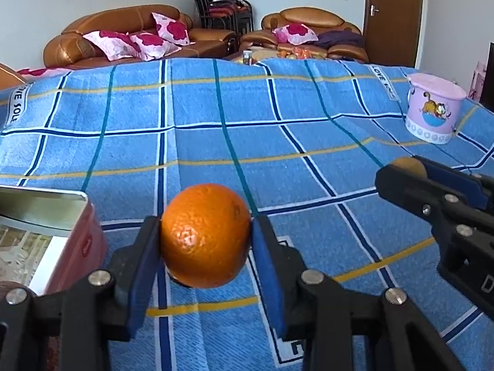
(1) Does the large round orange surpass 0.08 m in width? Reply YES or NO.
Solution: NO
(2) How far do you reckon the pink tin box near x=435, y=100 is from the large round orange near x=205, y=233? [metres]
Solution: 0.392 m
(3) Tell me the distance from the viewpoint to the pink tin box near x=435, y=100. [metres]
Solution: 0.300 m
